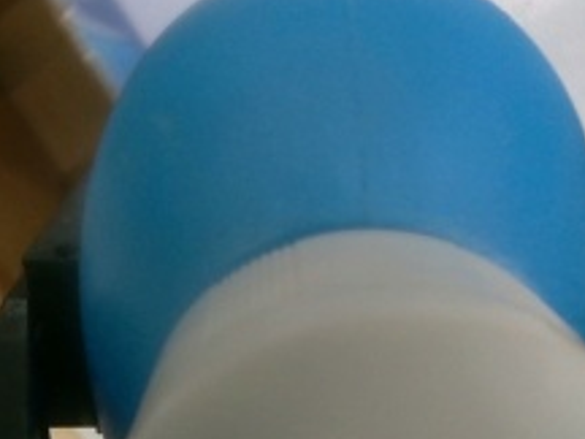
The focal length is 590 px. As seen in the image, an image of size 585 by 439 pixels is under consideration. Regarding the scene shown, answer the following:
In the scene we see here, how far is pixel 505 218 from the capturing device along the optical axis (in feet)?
0.27

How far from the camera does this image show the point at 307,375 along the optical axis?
0.06m

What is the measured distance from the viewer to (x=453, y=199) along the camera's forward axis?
0.08 metres

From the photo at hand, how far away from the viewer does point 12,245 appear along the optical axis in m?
0.28

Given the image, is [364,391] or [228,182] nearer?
[364,391]

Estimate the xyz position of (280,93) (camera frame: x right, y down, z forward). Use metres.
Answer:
(-0.002, -0.018, 0.082)

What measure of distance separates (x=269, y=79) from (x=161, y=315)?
3.6cm

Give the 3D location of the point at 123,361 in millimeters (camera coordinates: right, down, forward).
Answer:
(-24, 20, 84)

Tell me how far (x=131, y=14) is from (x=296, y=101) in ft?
1.05

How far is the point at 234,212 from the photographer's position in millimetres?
78

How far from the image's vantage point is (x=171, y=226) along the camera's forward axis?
0.08 meters

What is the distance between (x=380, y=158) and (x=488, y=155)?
0.02m

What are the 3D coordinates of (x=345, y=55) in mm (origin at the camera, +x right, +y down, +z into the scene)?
(7, -24, 84)

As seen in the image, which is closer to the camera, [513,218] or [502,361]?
[502,361]

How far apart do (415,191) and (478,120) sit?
0.01m

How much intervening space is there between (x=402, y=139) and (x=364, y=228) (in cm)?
1.4

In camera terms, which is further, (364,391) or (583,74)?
(583,74)

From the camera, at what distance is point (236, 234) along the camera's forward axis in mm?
78

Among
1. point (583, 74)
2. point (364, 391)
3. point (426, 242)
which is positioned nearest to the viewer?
point (364, 391)

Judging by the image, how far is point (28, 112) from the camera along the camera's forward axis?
0.37 meters

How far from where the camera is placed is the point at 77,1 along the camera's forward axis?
0.23 meters

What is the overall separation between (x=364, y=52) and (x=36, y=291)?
6.2cm

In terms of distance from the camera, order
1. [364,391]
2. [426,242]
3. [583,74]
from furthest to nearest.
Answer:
[583,74]
[426,242]
[364,391]
